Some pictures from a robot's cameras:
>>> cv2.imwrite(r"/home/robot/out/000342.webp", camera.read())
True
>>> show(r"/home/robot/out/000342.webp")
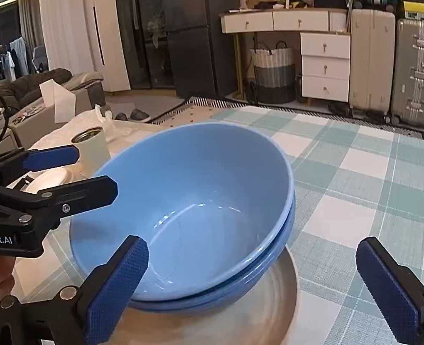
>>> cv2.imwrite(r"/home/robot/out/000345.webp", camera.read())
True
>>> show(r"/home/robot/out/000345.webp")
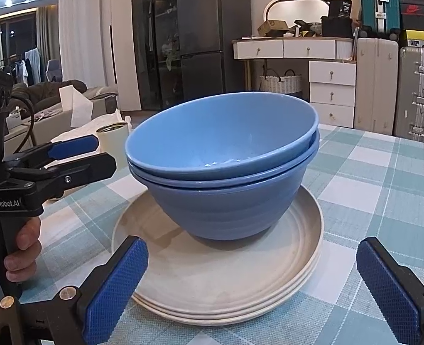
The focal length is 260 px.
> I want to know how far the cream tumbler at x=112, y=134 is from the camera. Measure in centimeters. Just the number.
55.5
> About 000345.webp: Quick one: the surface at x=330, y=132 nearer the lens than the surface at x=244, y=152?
no
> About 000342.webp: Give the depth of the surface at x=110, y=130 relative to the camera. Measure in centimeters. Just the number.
79.5
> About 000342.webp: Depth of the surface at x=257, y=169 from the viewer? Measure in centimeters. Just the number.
19.2
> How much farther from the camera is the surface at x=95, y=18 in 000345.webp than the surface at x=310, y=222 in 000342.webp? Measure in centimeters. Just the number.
235.7
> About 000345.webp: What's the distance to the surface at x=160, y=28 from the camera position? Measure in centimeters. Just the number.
231.8
